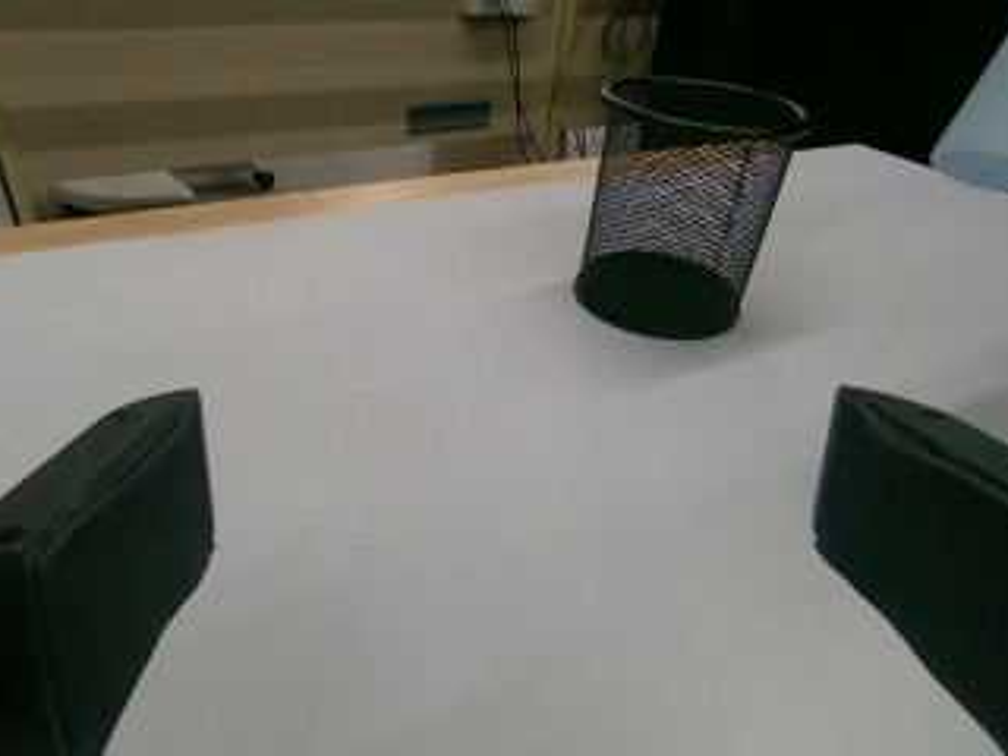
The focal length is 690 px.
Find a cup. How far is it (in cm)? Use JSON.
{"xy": [700, 133], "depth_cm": 26.6}
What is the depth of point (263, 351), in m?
0.296
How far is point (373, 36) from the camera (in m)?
1.374
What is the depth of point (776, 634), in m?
0.189
